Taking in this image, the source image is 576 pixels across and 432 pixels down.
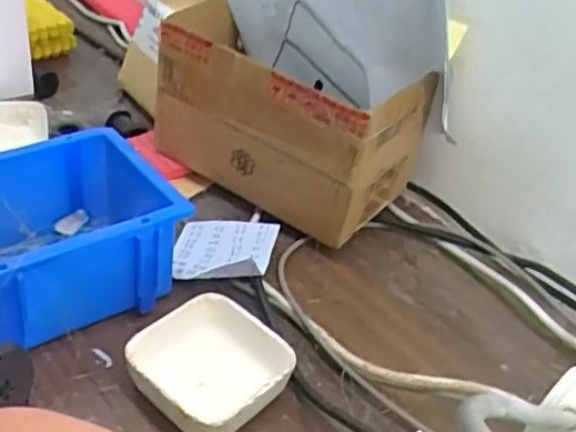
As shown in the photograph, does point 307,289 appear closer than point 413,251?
Yes

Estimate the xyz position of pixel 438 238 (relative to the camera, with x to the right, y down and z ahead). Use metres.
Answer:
(0.126, 0.019, 0.580)

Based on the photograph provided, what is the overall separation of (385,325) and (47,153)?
0.274 m

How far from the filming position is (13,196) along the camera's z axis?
1.584ft

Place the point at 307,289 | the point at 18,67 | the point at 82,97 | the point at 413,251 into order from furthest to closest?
1. the point at 18,67
2. the point at 82,97
3. the point at 413,251
4. the point at 307,289

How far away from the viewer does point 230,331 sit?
0.445 m

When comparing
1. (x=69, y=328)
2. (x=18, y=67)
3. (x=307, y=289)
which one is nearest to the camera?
(x=69, y=328)

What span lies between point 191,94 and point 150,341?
0.228m

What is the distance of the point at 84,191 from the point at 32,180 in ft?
0.131

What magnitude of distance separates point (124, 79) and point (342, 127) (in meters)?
0.325

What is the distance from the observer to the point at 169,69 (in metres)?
0.568

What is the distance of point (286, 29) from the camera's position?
58.9cm

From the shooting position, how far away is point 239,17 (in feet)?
2.036

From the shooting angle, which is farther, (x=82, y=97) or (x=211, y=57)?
(x=82, y=97)

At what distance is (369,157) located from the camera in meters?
0.501

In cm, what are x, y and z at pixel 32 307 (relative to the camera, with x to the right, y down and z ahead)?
(-15.1, 5.4, 40.3)

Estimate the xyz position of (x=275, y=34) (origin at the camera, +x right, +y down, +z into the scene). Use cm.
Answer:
(-1.1, -15.7, 59.9)

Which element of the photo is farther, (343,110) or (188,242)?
(188,242)

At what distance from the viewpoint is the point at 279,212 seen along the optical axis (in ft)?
1.817

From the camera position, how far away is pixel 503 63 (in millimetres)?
560

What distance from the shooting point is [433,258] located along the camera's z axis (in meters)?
0.571

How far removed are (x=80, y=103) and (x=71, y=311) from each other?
349mm

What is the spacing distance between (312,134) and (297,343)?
15.0 cm
